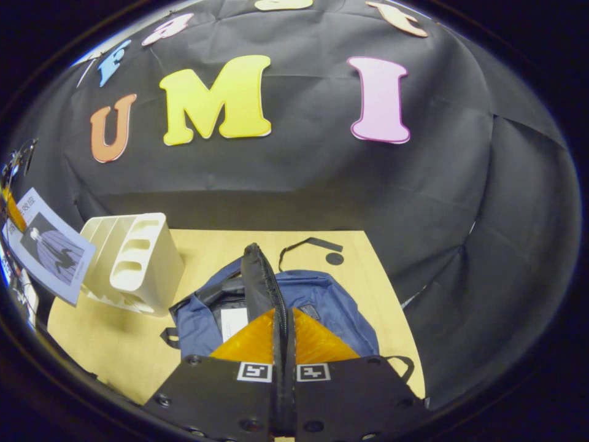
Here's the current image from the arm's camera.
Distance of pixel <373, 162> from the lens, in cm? 54.1
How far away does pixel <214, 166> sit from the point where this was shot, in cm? 57.5
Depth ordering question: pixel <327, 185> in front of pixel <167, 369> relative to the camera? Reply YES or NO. NO
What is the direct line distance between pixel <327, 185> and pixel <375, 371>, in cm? 57.8
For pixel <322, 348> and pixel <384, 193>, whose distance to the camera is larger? pixel <384, 193>
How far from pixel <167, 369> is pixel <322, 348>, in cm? 43.6
